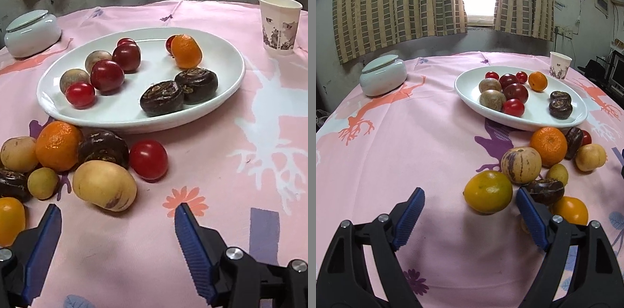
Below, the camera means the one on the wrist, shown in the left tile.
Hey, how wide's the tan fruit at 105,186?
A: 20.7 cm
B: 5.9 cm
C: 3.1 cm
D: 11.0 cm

C

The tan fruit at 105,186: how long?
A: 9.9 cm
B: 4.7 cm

B

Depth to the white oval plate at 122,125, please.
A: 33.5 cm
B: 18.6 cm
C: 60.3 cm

B

